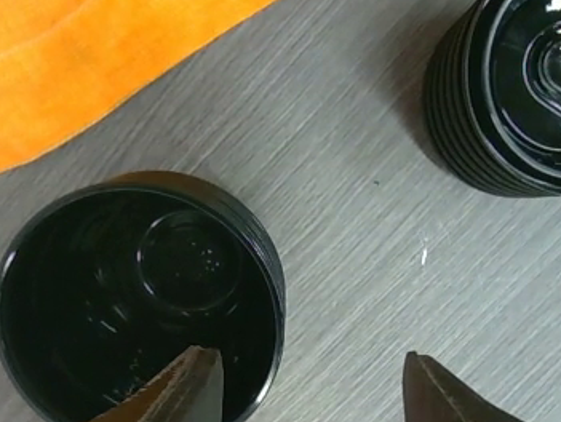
Report the depth value at point (93, 386).
Answer:
Approx. 22.2 centimeters
Estimate the distance that separates point (253, 66) and point (454, 405).
Answer:
Approx. 23.5 centimeters
How far off is point (405, 146) from whoever took this picture?
Answer:
Approx. 31.2 centimeters
Quick check: how far is point (405, 146) from point (93, 386)?
Answer:
Approx. 18.2 centimeters
Looking at this photo, what's the depth of point (557, 326)?
Answer:
Approx. 32.3 centimeters
In this image, which is closer: point (454, 405) or point (181, 2)?
Answer:
Point (454, 405)
